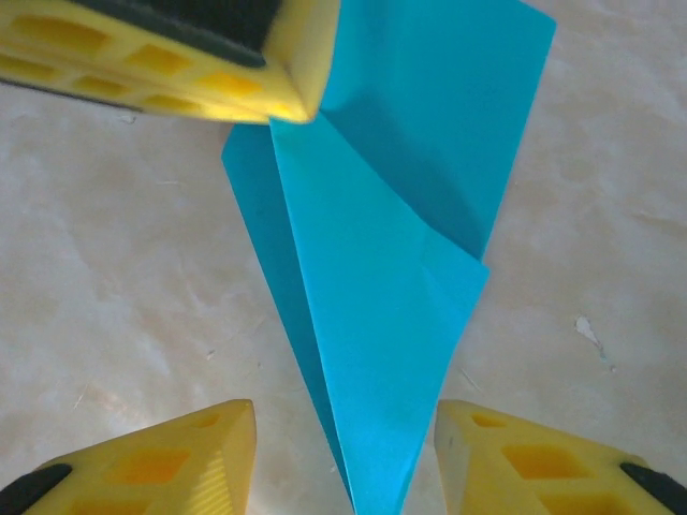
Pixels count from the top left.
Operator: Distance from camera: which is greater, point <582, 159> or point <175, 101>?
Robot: point <582, 159>
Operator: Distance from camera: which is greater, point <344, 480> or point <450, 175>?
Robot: point <450, 175>
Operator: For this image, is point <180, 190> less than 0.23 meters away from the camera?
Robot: Yep
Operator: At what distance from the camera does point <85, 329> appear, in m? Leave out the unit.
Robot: 0.144
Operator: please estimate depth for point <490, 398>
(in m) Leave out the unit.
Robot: 0.135
